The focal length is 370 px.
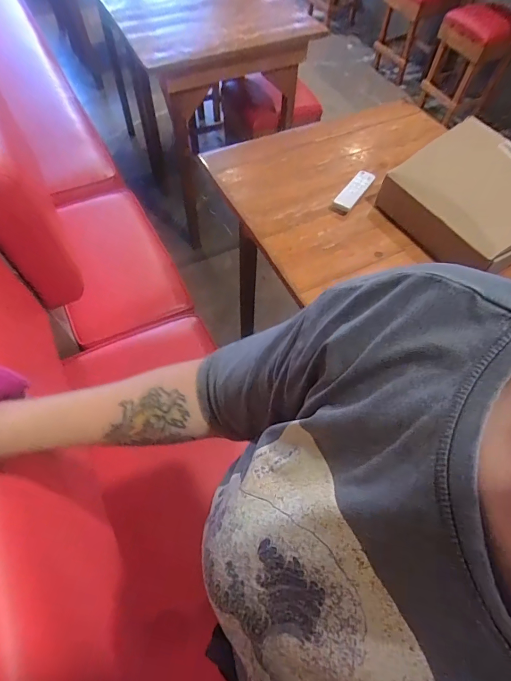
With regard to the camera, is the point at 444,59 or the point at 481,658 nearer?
the point at 481,658

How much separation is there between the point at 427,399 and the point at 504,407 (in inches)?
1.32

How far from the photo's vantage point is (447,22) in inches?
80.53

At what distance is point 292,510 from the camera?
225 mm

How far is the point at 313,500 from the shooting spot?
0.218 metres

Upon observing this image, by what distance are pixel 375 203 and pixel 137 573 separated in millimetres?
829

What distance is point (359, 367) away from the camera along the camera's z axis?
0.221m

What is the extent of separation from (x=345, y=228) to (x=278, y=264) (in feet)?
0.572

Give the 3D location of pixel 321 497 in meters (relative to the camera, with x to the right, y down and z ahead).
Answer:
(0.039, 0.092, 0.217)

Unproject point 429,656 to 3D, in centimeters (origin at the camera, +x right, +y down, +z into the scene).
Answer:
(8.0, 14.5, 17.0)

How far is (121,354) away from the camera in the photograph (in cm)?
87.2

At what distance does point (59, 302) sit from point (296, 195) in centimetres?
54.1

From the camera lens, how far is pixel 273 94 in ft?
4.695

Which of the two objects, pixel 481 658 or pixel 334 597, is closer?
pixel 481 658

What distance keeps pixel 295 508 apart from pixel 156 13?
4.947 feet

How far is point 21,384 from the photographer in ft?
1.266

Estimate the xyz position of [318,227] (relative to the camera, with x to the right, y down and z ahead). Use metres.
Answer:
(0.129, -0.231, 0.755)

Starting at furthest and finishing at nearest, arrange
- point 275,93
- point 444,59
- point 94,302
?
point 444,59 > point 275,93 > point 94,302

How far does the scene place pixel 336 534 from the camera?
0.206m

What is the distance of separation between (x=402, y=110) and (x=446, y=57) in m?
1.703

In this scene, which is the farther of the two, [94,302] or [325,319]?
[94,302]

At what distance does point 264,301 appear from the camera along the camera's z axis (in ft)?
5.091

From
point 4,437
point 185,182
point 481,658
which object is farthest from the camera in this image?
point 185,182
